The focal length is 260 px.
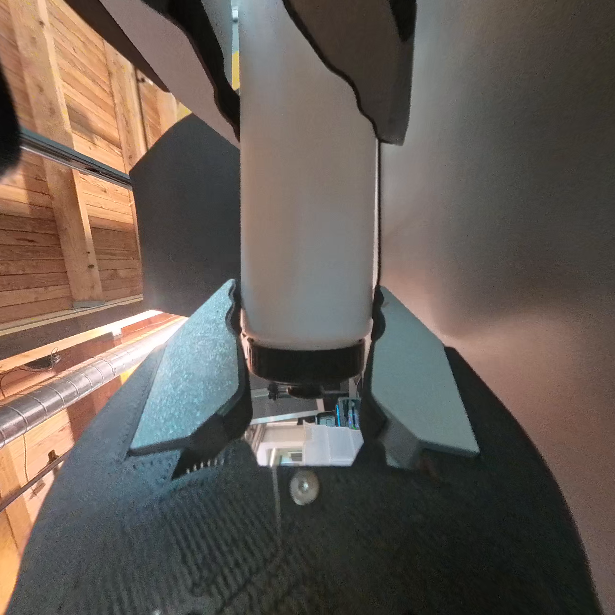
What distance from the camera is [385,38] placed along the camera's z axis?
0.081 meters

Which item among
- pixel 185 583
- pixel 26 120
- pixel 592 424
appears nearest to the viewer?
pixel 185 583

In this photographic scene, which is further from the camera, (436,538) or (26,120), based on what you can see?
(26,120)

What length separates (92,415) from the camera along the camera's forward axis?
2.930 metres

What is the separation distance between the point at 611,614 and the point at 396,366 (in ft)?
0.321

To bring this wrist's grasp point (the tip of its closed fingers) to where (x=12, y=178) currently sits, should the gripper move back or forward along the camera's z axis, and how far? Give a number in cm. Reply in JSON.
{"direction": "forward", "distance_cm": 215.2}

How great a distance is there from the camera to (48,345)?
190.8 cm

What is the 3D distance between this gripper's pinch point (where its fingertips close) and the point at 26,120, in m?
3.956

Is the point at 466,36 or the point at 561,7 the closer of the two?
the point at 561,7

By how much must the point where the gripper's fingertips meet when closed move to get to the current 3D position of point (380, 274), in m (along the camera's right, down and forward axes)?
(0.091, -0.026, 0.169)

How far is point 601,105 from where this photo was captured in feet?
0.246

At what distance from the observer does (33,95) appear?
8.132 feet

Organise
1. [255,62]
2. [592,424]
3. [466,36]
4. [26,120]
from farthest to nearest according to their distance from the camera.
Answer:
[26,120] > [466,36] > [255,62] > [592,424]

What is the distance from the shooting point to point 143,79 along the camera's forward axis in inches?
160.17

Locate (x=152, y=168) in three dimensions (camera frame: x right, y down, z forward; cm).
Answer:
(-27.2, -24.5, 45.2)

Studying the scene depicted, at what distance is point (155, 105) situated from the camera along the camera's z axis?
454.5cm

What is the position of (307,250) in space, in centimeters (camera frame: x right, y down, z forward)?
(0.0, -2.3, 10.7)

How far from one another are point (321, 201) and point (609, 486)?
0.433ft

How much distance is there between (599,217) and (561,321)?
0.034 metres

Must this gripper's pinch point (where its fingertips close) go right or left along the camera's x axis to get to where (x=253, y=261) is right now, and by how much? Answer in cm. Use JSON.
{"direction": "left", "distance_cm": 2.4}

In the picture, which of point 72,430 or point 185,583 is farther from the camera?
point 72,430

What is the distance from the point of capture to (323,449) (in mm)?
262

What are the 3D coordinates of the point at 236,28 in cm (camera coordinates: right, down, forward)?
(-12.9, -50.7, 46.8)

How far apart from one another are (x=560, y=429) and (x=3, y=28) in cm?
437.0

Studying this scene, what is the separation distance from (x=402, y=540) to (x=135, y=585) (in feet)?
0.139

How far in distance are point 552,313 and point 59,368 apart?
11.282ft

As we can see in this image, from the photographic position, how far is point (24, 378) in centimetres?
218.1
